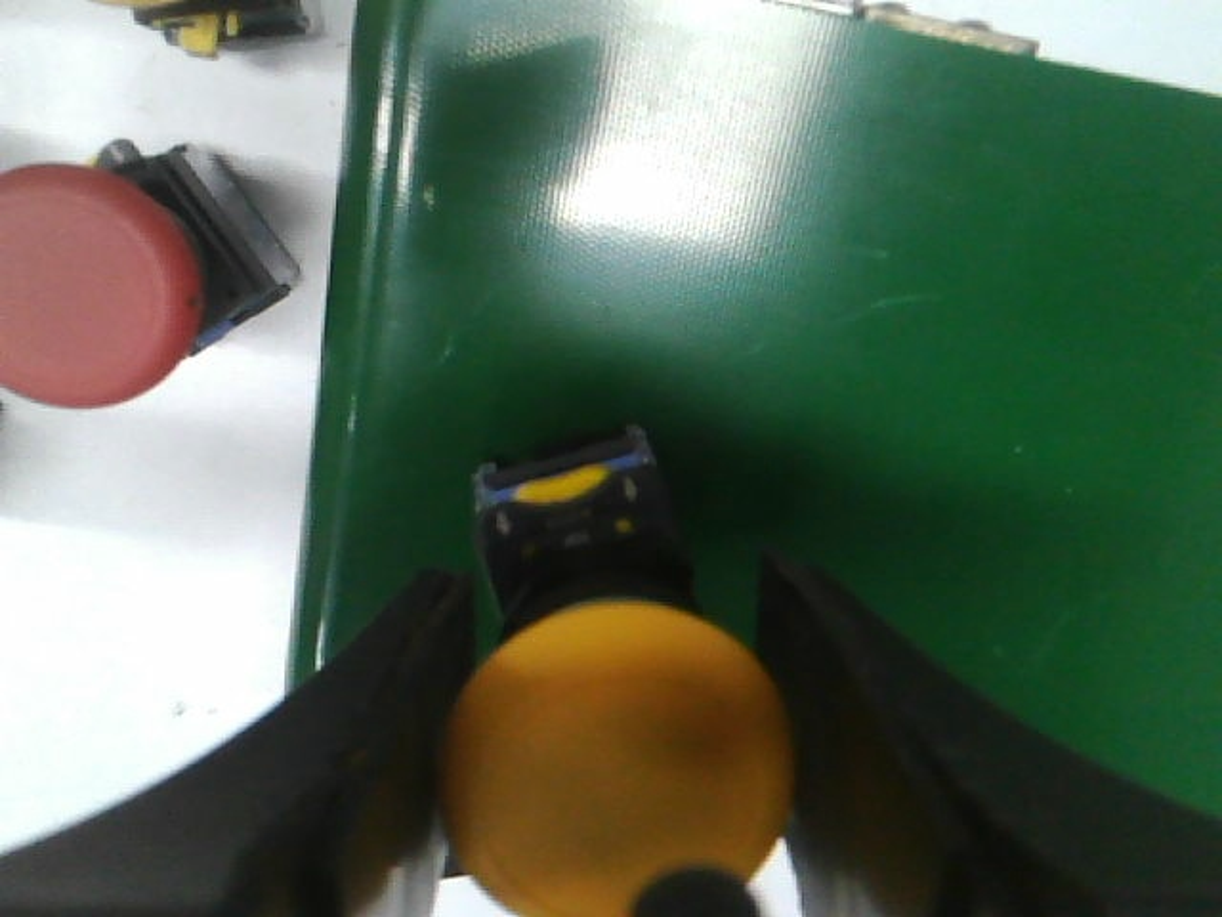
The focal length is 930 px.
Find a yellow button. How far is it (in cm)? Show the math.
Pixel: (617, 755)
Edges: (443, 759), (791, 759)
Apparent size = 791 - 443 = 348 px
Actual size ≈ 3.9 cm
Depth = focal length × actual size / apparent size = 930 × 3.9 / 348 = 10.4 cm
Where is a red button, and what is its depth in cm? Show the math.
Pixel: (100, 268)
Edges: (101, 170), (101, 404)
Apparent size = 404 - 170 = 234 px
Actual size ≈ 3.6 cm
Depth = focal length × actual size / apparent size = 930 × 3.6 / 234 = 14.3 cm
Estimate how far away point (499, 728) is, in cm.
10.2
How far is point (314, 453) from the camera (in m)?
0.168
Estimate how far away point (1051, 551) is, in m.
0.183
